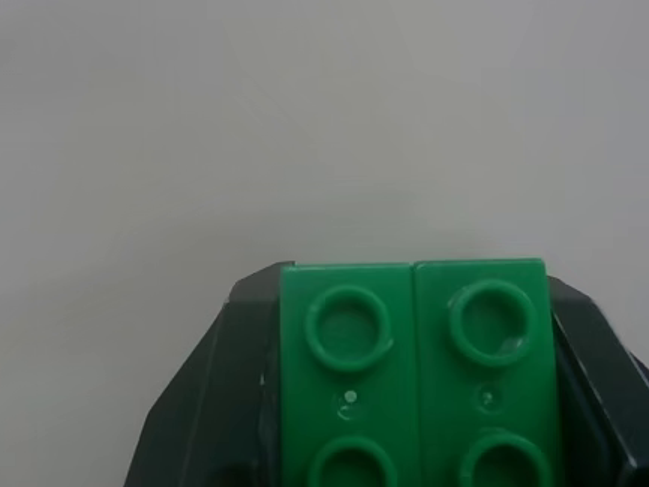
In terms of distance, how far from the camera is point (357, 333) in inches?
2.81

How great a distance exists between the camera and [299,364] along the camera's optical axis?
7.1 centimetres

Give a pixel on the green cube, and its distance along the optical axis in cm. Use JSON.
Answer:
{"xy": [409, 405], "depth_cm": 6.9}

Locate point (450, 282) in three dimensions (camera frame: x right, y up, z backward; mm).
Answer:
(15, -5, -72)

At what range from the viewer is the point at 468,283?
0.07 meters

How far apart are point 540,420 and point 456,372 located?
11mm

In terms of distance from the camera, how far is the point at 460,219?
110 mm

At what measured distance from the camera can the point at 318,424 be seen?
0.07 meters

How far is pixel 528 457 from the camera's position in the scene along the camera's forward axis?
0.07 meters

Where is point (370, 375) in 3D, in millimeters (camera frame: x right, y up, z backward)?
(5, -16, -70)

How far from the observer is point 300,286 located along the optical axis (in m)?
0.07

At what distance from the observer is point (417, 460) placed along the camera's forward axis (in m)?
0.07
